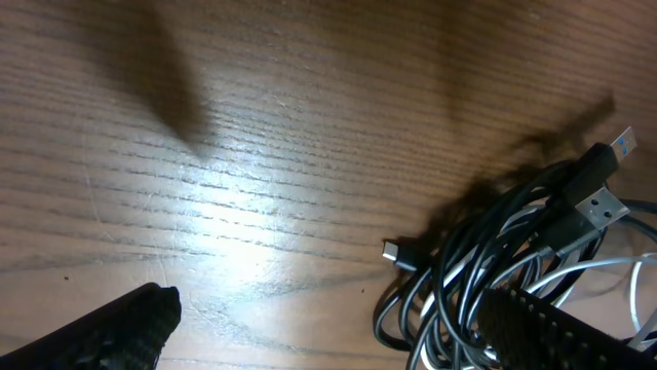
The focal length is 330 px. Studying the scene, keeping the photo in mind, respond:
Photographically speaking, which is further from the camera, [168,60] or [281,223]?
[281,223]

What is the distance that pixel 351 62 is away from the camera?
0.121 meters

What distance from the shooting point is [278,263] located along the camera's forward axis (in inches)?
6.34

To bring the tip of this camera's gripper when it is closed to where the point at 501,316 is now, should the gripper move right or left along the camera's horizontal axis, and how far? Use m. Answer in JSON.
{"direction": "right", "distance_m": 0.048}

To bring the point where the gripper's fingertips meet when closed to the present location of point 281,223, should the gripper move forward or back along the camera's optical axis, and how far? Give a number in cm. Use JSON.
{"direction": "forward", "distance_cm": 5.4}

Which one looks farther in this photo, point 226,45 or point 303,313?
point 303,313

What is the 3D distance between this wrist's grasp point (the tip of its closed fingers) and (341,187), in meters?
0.061

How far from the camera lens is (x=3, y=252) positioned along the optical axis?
0.131 metres

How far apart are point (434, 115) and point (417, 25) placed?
36 mm

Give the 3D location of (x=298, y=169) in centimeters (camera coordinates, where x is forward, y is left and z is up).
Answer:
(13.8, 1.4, 0.7)

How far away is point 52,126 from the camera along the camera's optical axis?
0.368 ft

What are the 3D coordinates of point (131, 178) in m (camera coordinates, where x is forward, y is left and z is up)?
(0.126, 0.076, 0.003)

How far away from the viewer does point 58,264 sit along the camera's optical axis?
13.8 cm

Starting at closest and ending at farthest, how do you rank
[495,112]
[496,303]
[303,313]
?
[496,303] < [495,112] < [303,313]

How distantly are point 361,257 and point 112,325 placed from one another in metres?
0.116

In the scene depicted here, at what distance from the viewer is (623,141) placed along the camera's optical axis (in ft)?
0.460

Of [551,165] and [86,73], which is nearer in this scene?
[86,73]

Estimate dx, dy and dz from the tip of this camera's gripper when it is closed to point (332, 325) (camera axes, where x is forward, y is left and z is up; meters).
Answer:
(0.096, -0.001, -0.047)

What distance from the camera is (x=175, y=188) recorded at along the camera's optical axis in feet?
0.432

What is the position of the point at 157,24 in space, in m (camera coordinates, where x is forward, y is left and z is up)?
(0.103, 0.054, 0.050)

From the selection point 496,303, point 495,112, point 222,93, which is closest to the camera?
point 496,303

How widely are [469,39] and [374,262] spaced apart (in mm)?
110

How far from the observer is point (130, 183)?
0.417 feet

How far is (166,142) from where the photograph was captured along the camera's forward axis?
0.122 meters

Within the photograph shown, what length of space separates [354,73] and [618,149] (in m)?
0.116

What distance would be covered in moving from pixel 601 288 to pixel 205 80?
278 mm

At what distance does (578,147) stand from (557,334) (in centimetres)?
12.6
